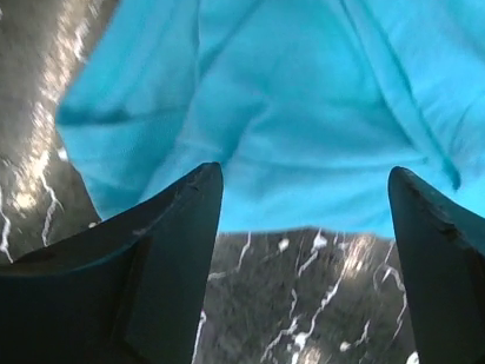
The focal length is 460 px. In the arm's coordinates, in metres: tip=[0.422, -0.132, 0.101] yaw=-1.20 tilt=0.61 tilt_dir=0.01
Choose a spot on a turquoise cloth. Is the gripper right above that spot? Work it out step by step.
Turquoise cloth: at (394, 11)
Where the gripper would land: (273, 120)
Offset right in the image ≈ 0.060 m
Offset up in the image ≈ 0.047 m
Image right, in the arm's axes = (cos(yaw), sin(yaw)) = (cos(-1.20), sin(-1.20)) = (0.362, -0.932)
Image up, in the arm's axes = (-sin(yaw), cos(yaw)) = (0.932, 0.362)
Move = offset right × image right + offset up × image up = 0.060 × (0.362, -0.932) + 0.047 × (0.932, 0.362) = (0.066, -0.039) m
Goal = tip + move = (0.422, -0.132) + (0.066, -0.039) = (0.488, -0.171) m
Distance to move = √(0.066² + (-0.039)²) = 0.077 m
Lined up (within 0.02 m)? 0.077 ≥ 0.02, so no
